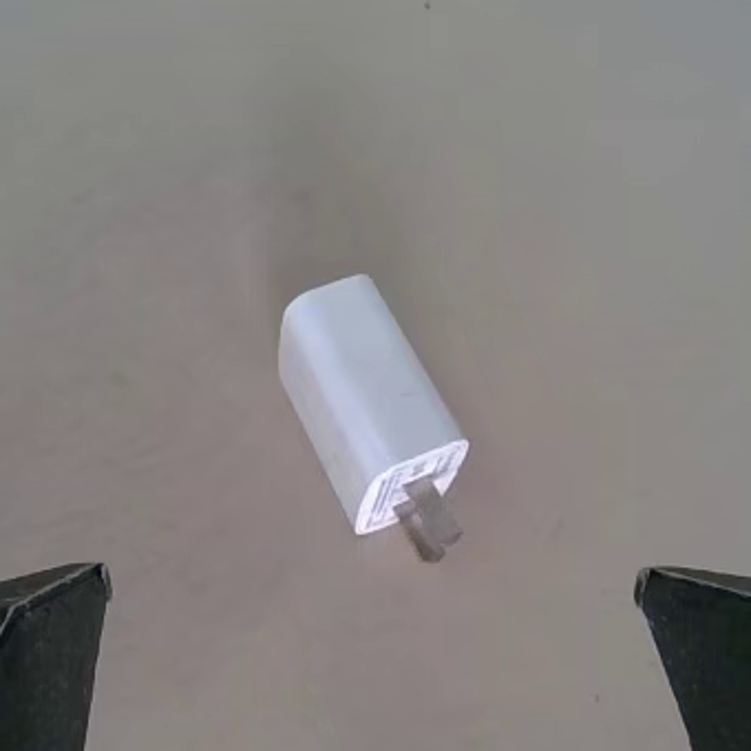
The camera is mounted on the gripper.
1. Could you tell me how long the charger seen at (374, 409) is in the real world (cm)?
6.9
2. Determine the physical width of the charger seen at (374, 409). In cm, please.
3.4
